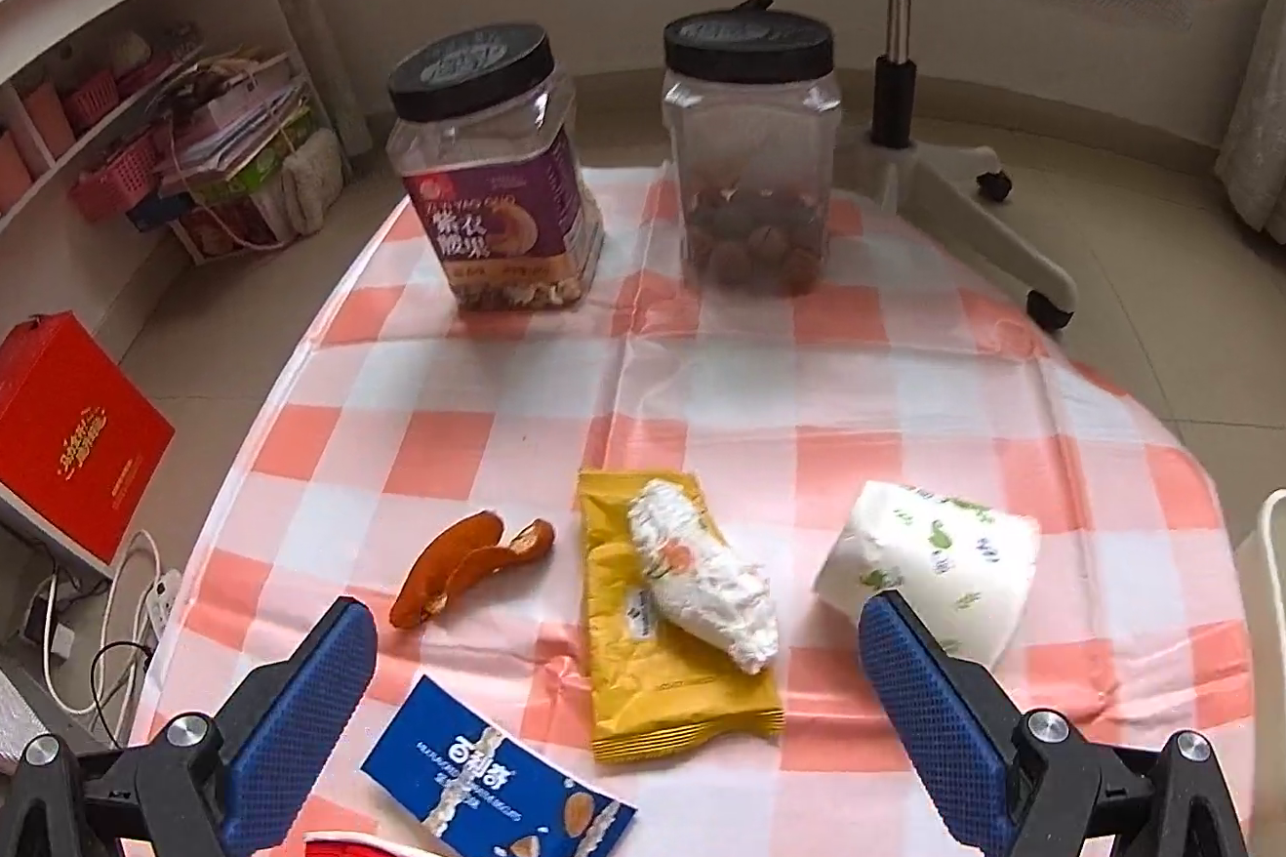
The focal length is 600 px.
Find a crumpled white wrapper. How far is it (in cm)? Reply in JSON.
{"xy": [709, 582], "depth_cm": 23.1}
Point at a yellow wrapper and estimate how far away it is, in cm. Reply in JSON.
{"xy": [661, 689], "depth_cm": 23.0}
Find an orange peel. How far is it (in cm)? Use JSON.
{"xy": [465, 562], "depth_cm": 26.9}
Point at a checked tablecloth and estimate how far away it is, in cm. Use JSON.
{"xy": [826, 396], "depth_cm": 31.2}
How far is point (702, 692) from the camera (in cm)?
22.6
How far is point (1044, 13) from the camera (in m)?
0.74
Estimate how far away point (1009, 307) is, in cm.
32.7
